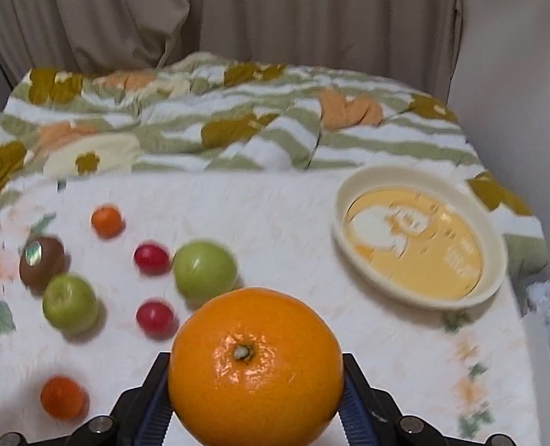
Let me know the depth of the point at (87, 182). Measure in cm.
40.8 centimeters
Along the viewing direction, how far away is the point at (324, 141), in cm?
83.7 centimeters
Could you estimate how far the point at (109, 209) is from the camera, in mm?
324 millimeters
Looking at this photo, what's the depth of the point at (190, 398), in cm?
8.0 centimeters
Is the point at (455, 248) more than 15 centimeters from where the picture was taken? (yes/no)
yes
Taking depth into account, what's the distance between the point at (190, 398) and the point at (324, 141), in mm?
817 millimeters
